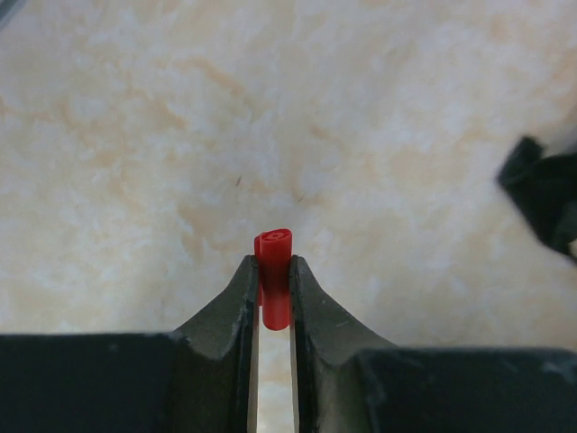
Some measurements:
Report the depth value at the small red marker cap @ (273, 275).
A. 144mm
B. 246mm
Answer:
A. 144mm
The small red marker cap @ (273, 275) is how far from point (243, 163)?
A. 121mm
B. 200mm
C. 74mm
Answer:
B. 200mm
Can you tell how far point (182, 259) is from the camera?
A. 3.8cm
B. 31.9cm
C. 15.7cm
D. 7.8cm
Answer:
B. 31.9cm
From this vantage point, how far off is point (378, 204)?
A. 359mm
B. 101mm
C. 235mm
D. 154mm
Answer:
A. 359mm
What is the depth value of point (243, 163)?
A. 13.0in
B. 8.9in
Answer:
A. 13.0in
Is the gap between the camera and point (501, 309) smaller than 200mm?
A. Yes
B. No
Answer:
B. No
